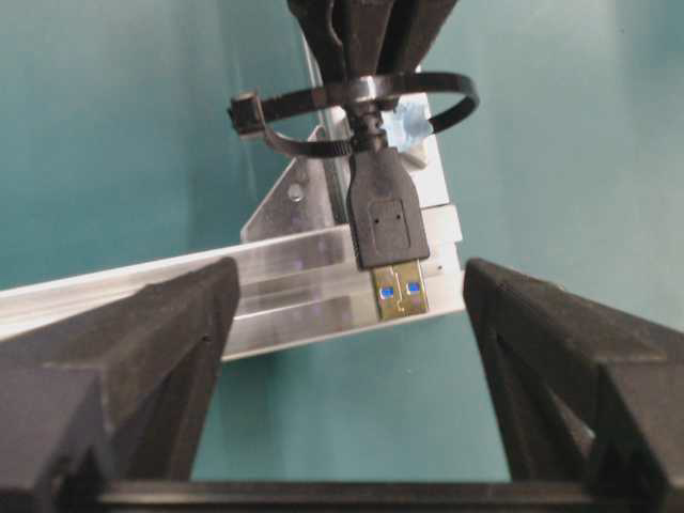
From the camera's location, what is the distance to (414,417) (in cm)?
21.0

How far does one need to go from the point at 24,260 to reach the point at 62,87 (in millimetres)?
55

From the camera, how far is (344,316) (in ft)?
0.606

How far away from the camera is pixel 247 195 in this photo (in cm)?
21.3

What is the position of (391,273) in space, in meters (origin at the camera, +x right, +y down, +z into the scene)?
(0.014, 0.005, 0.155)

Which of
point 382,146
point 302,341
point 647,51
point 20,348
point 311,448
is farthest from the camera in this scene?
point 647,51

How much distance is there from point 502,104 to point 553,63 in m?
0.023

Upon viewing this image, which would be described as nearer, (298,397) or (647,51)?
(298,397)

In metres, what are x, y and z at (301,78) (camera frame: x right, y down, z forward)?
(-0.009, -0.056, 0.218)

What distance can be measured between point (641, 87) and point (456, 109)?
9.3 cm

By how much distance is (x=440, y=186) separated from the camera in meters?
0.188

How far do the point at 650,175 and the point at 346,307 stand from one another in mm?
117

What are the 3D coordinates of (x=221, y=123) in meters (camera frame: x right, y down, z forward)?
(-0.034, -0.041, 0.214)

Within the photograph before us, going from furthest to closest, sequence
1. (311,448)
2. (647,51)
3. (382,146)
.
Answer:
(647,51), (311,448), (382,146)

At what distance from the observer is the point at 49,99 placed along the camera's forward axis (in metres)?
0.210

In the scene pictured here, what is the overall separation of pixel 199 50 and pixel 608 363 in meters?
0.169

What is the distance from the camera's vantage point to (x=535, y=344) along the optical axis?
0.365 ft

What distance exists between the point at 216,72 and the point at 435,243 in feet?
0.293

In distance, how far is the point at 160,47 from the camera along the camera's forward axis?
0.215 m

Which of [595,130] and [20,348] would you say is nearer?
[20,348]

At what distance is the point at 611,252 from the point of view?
0.221 meters

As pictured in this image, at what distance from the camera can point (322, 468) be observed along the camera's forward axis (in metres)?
0.205

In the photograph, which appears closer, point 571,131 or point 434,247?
point 434,247
